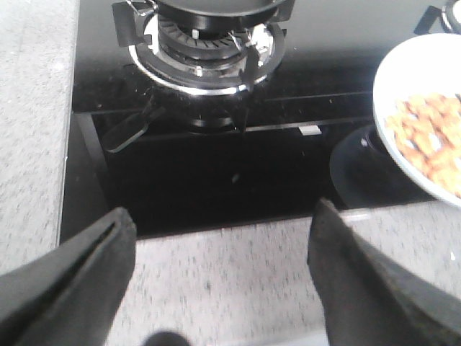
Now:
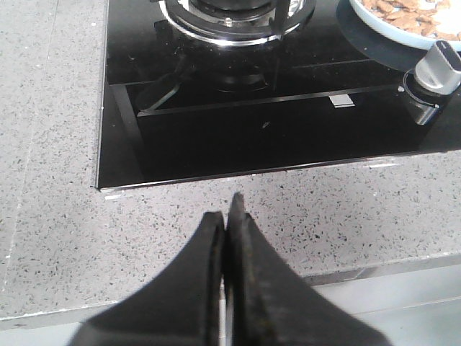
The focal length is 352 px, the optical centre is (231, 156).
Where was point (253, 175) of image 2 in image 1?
[223, 229]
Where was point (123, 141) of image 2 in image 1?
[88, 194]
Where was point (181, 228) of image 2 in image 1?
[147, 290]
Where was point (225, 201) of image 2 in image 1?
[193, 258]
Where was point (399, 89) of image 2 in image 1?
[361, 140]
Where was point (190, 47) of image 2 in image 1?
[160, 95]
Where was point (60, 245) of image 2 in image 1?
hidden
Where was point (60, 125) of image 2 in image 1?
[20, 176]
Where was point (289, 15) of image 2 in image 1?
[259, 65]
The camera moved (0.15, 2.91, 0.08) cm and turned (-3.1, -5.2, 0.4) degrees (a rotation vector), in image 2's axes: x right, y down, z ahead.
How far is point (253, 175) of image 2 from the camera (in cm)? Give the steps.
Same point in image 1: (223, 229)
Lens distortion: small
With the camera's turn undone = (223, 229) rotated by (3.1, 5.2, -0.4) degrees = (255, 209)
Parallax in y = 209 − 175 = 34 px
Pixels from centre = 209 − 156 = 53 px
Depth = (focal length × move down − pixels from centre × move ahead) / parallax = (352 × 2.91 − 53 × 0.08) / 34 = (1024.32 − 4.24) / 34 = 1020.08 / 34 = 30.0 cm
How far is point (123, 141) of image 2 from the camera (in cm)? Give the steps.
Same point in image 1: (88, 194)
Lens distortion: small
With the camera's turn undone = (88, 194) rotated by (3.1, 5.2, -0.4) degrees = (125, 175)
Parallax in y = 175 − 141 = 34 px
Pixels from centre = 175 − 156 = 19 px
Depth = (focal length × move down − pixels from centre × move ahead) / parallax = (352 × 2.91 − 19 × 0.08) / 34 = (1024.32 − 1.52) / 34 = 1022.8 / 34 = 30.1 cm
